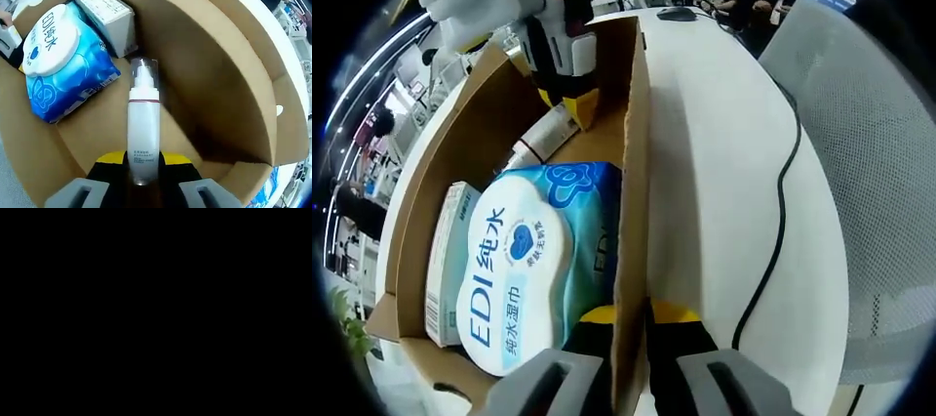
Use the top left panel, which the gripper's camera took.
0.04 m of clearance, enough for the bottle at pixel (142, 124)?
Yes.

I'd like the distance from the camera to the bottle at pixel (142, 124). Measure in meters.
0.100

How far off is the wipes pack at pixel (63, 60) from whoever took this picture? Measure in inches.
3.0

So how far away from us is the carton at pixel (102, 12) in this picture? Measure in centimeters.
7.7

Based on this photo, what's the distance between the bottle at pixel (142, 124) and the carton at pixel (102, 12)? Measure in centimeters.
10.1

